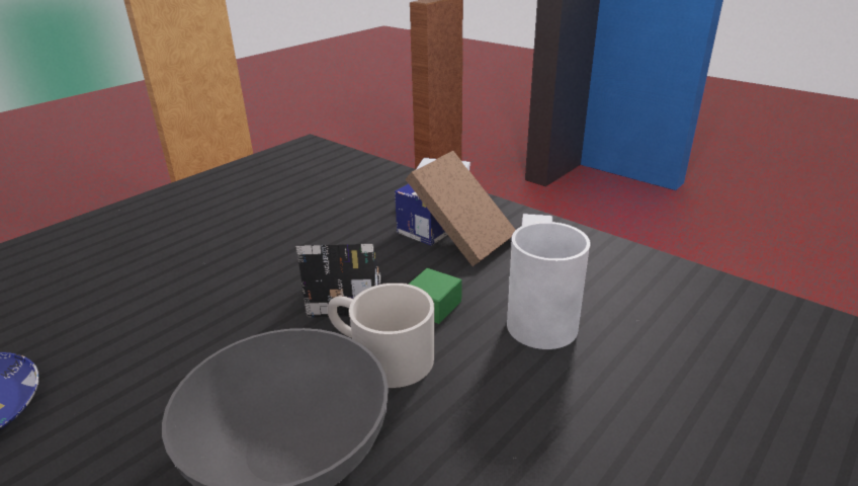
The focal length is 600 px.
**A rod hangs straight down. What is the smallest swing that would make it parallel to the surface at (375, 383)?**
~17°.

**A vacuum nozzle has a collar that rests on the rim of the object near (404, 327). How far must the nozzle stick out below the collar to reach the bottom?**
~6.1 centimetres.

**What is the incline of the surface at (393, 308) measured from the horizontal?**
~90°.

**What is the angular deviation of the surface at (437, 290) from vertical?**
~90°.

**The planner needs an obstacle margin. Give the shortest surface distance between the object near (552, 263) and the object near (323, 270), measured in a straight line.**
~14.9 centimetres.

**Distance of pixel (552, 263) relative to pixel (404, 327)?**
~17.9 centimetres.

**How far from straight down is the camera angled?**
~60°.

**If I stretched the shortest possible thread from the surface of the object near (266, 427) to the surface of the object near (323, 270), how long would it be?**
~10.2 centimetres.

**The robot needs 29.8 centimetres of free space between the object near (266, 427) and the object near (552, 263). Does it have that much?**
No.

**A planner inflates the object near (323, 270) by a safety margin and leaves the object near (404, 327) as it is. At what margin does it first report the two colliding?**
~3.6 centimetres.

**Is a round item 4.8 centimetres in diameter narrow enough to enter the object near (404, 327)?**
Yes.

